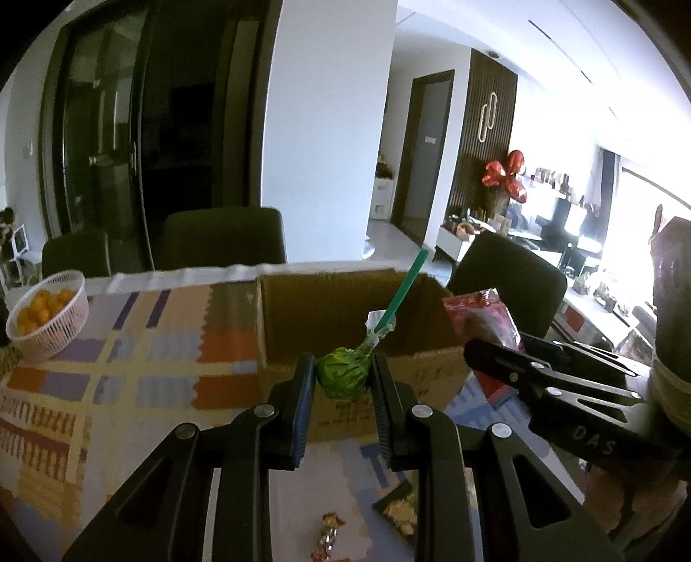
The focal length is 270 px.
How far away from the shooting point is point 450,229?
2336mm

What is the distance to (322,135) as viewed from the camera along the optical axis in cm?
116.8

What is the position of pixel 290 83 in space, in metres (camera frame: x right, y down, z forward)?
(-0.247, -1.014, 0.969)

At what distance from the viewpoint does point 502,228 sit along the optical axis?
7.716 feet

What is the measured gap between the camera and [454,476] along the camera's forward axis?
4.9 centimetres

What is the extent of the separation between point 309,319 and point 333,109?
1.214m

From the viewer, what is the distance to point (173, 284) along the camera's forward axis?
1.753 ft

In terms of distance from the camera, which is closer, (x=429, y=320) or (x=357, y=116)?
(x=429, y=320)

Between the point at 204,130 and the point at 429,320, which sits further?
the point at 204,130

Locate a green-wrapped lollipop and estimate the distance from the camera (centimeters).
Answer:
(343,375), 11.1 centimeters

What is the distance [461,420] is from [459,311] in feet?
0.891

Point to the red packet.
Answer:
(483,320)

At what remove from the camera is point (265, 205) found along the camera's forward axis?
1292 mm

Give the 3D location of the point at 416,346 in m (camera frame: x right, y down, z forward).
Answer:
(0.117, 0.081, 0.399)

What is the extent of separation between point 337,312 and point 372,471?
0.699ft

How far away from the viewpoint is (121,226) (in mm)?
1185

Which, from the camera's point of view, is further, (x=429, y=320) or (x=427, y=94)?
(x=427, y=94)

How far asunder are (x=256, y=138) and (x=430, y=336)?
121.4 centimetres

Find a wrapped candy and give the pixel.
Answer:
[328,530]

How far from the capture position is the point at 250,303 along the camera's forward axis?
1.689 feet
